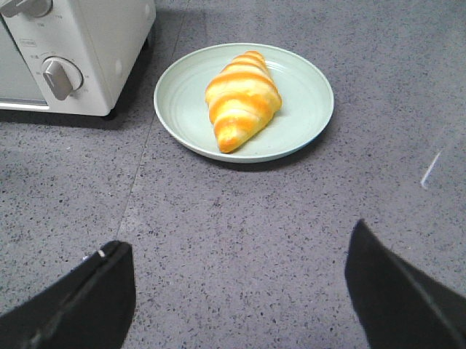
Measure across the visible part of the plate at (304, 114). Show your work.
True size ~ 19.2 cm
Edge pixels: (153, 102), (333, 102)
Size in the image = 333 - 153 = 180 px
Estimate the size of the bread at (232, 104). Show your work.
True size ~ 7.5 cm
Edge pixels: (209, 114), (275, 86)
Size in the image = sqrt((275 - 209)**2 + (114 - 86)**2) = 72 px
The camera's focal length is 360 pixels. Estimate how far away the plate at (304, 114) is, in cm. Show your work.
Distance from the camera = focal length * true size / size in the image = 360 * 19.2 / 180 = 38.4 cm
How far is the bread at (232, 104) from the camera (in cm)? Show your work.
Distance from the camera = focal length * true size / size in the image = 360 * 7.5 / 72 = 37.5 cm
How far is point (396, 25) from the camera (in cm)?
54.3
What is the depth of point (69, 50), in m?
0.312
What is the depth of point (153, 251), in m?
0.304
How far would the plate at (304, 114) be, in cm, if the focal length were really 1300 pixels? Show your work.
Distance from the camera = focal length * true size / size in the image = 1300 * 19.2 / 180 = 138.7 cm
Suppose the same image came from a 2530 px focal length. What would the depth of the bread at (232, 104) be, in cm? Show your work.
Distance from the camera = focal length * true size / size in the image = 2530 * 7.5 / 72 = 263.5 cm
